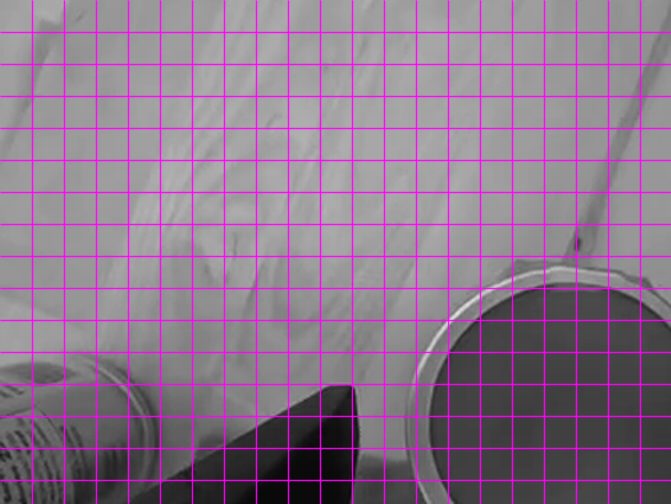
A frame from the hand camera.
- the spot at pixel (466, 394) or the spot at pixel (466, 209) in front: the spot at pixel (466, 394)
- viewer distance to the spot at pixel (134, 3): 0.250 m
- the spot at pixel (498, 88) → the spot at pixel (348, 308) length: 0.090 m
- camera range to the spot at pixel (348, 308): 0.235 m
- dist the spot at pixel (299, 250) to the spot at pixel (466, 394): 0.126 m
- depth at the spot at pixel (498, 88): 0.227 m
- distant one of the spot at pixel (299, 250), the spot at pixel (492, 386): the spot at pixel (299, 250)
